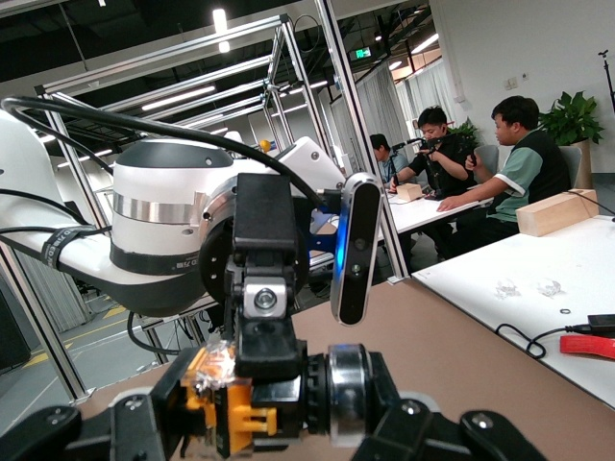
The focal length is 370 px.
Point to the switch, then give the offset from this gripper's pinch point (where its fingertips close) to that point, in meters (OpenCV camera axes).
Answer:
(260, 395), offset (-0.005, -0.008, -0.047)

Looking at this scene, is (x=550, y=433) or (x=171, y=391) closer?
(x=171, y=391)

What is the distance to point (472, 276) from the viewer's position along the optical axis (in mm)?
1180

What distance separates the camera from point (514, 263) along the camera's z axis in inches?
46.05

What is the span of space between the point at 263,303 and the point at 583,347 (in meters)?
0.826

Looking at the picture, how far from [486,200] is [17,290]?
2.174 metres

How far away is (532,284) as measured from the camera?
1014 mm

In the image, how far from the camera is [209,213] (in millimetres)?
252

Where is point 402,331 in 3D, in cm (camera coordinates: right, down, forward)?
(24.7, 26.7, 99.4)

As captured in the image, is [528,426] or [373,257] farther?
[528,426]

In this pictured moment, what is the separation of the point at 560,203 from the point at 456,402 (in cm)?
96.2

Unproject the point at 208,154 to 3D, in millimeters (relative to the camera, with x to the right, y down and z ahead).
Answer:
(-73, -56, 268)

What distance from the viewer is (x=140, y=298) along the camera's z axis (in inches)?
11.59

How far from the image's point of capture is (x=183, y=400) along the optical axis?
130 millimetres

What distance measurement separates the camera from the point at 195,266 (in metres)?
0.289

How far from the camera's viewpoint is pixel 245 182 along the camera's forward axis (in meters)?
0.183

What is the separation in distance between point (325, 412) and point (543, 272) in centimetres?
115.2

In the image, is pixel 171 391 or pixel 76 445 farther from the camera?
pixel 171 391
